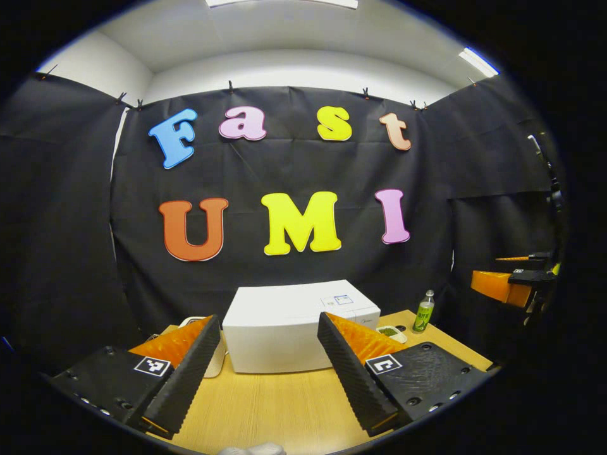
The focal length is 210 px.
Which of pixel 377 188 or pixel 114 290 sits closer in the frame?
pixel 114 290

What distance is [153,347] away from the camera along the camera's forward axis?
71 mm

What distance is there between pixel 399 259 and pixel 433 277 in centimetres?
29.0

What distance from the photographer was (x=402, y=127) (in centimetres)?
91.6

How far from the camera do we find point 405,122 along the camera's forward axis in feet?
2.99

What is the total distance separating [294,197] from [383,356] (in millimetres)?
795

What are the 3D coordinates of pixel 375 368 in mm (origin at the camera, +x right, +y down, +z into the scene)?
(36, 70, 65)

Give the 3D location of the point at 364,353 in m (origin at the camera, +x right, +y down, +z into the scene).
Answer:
(0.037, 0.077, 0.087)

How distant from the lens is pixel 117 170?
0.60m

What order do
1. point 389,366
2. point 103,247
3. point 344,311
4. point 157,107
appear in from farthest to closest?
point 157,107, point 103,247, point 344,311, point 389,366

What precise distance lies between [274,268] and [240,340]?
1.401 ft

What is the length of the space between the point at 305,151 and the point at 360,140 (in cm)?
31.3

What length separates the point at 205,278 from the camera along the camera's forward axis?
723mm

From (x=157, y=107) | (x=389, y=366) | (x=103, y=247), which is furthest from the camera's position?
(x=157, y=107)

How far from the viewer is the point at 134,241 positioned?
24.85 inches

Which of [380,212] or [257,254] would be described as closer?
[257,254]

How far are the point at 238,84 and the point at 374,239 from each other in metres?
1.14

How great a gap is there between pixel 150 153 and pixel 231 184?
45.7 cm

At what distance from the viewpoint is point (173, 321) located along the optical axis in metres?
0.67

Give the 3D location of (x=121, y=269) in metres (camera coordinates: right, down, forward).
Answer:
(-0.780, 0.210, 0.595)

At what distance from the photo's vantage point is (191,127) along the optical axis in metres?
0.73

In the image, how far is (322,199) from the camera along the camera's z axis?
864 mm

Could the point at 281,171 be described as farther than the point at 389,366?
Yes
